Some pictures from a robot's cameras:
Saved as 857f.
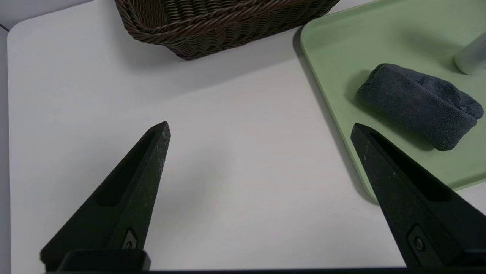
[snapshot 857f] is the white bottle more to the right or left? right
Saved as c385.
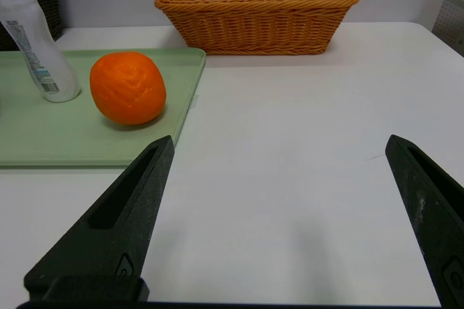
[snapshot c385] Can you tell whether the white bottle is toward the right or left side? left
